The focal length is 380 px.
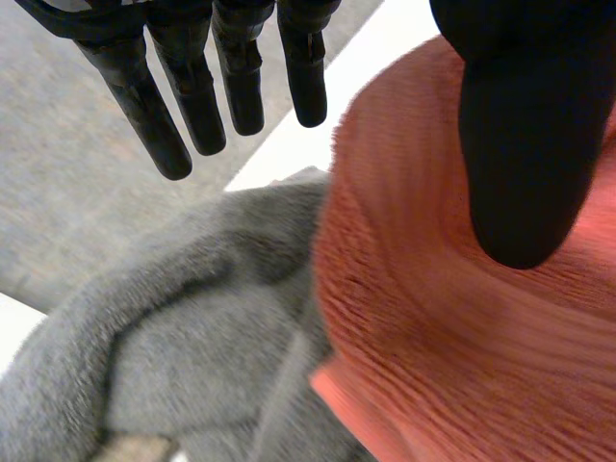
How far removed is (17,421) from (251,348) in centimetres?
10.1

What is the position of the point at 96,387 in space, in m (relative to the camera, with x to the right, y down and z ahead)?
(-0.084, 0.061, 0.149)

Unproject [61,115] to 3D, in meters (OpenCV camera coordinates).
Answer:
(-0.328, -0.157, 0.496)

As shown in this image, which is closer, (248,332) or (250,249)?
(248,332)

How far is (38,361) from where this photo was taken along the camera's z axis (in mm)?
154

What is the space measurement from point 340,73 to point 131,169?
12.93 inches

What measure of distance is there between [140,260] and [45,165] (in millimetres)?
456

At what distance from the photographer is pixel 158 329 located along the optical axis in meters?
0.146

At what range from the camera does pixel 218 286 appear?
0.153 meters

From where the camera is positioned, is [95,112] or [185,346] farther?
[95,112]

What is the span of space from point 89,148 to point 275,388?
0.519m

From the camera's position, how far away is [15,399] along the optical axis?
152 millimetres

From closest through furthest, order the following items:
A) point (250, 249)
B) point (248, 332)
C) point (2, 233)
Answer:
point (248, 332) < point (250, 249) < point (2, 233)

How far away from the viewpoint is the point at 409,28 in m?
0.421

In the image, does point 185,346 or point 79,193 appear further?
point 79,193

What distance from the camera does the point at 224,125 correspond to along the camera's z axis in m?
0.576

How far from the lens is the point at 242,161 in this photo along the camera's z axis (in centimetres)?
59.8

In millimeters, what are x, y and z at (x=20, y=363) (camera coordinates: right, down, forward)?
(-124, 55, 161)

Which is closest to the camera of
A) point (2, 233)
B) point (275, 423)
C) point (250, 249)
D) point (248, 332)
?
point (275, 423)

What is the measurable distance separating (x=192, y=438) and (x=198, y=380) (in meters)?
0.023

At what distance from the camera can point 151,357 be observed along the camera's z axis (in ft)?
0.471

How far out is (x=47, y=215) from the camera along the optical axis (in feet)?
1.706

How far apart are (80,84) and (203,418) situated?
519 millimetres
